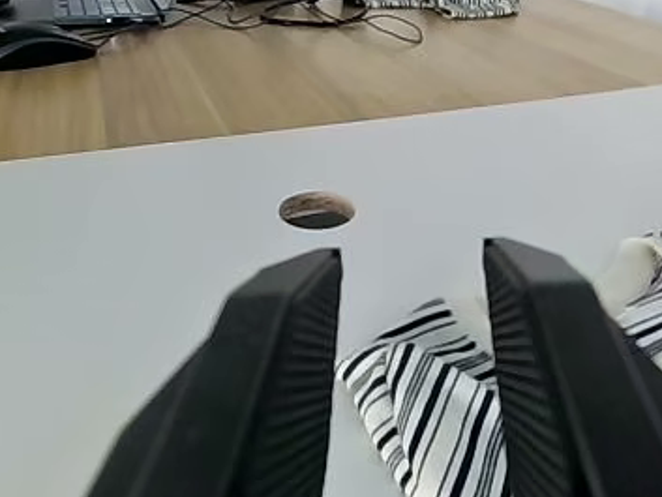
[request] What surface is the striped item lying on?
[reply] A smooth white tabletop
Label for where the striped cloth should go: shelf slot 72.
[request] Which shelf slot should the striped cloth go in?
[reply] The striped cloth should go in shelf slot 72.
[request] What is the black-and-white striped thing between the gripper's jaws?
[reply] A piece of striped fabric
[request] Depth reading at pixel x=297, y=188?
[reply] roughly 0.394 m
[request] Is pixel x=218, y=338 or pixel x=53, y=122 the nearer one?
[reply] pixel x=218, y=338
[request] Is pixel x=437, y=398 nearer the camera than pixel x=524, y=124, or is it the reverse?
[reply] pixel x=437, y=398
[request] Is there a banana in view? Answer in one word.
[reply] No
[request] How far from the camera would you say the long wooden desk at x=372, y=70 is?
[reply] roughly 0.631 m
